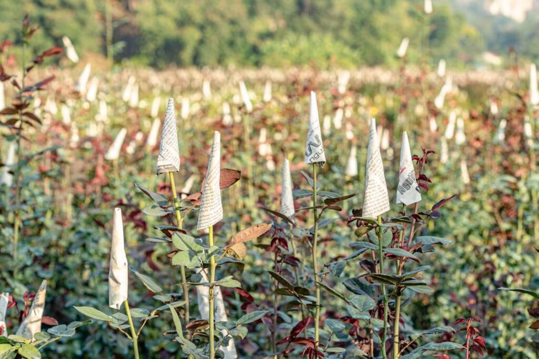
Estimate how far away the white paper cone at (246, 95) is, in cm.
372.3
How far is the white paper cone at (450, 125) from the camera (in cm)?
478.5
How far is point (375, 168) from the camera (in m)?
1.44
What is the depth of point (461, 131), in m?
4.95
